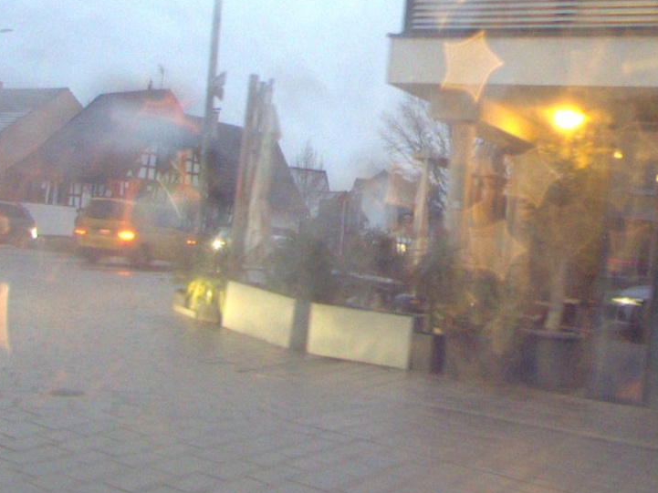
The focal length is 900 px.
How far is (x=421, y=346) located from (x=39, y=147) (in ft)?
176

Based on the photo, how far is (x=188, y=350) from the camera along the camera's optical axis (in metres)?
9.11

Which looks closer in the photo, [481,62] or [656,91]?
[656,91]

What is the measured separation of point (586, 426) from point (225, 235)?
5565mm

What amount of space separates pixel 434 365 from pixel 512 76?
119 inches

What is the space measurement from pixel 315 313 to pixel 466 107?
2767mm

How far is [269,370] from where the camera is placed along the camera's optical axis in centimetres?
889

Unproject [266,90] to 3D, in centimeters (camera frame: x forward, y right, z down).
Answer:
(1175, -78, -194)

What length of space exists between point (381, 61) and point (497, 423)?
3.92 metres

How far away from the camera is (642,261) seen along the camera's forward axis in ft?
34.7

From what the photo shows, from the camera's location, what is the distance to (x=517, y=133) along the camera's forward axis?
418 inches

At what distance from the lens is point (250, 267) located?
38.3ft

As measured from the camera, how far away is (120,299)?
39.9 ft

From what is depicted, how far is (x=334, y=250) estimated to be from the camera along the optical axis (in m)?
10.4

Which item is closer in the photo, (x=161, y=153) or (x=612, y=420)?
(x=612, y=420)

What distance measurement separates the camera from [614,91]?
837cm

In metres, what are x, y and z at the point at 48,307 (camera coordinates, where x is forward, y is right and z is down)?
(10.68, -3.22, 0.69)

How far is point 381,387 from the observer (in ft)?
31.6

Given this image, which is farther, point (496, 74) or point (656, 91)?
point (496, 74)

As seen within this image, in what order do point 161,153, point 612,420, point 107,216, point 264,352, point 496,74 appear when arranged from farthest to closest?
point 161,153
point 107,216
point 264,352
point 496,74
point 612,420

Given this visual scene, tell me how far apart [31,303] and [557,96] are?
6.56m

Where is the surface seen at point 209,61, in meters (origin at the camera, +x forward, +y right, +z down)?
(12.50, -1.61, -2.43)

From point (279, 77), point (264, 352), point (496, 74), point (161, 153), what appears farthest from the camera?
point (161, 153)
